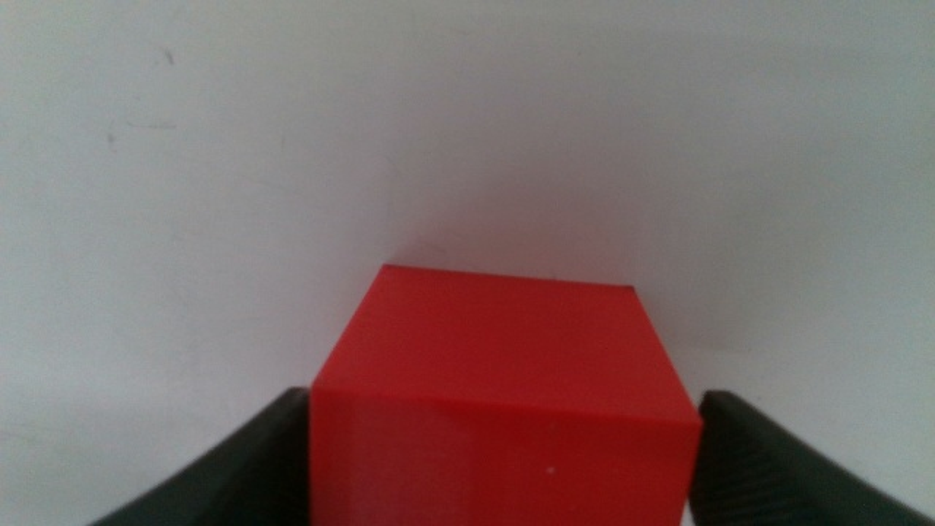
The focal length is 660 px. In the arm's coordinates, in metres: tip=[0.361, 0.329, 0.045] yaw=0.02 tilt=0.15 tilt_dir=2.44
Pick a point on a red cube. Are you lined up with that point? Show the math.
Red cube: pixel (504, 395)
Spot straight below the gripper: (504, 438)
Offset right in the image ≈ 0.001 m
Offset up in the image ≈ 0.021 m
Image right, in the arm's axes = (cos(yaw), sin(yaw)) = (cos(0.02), sin(0.02)) = (1.000, 0.020)
Image up, in the arm's axes = (-sin(yaw), cos(yaw)) = (-0.020, 1.000)
Move = offset right × image right + offset up × image up = 0.001 × (1.000, 0.020) + 0.021 × (-0.020, 1.000) = (0.001, 0.021) m
New position = tip + move = (0.361, 0.329) + (0.001, 0.021) = (0.362, 0.350) m
Distance to move = √(0.001² + 0.021²) = 0.021 m
Lined up (within 0.02 m)? 0.021 ≥ 0.02, so no
